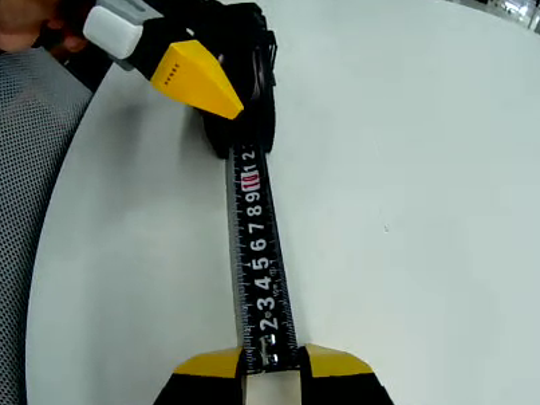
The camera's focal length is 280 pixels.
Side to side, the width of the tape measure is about 0.9 inches.
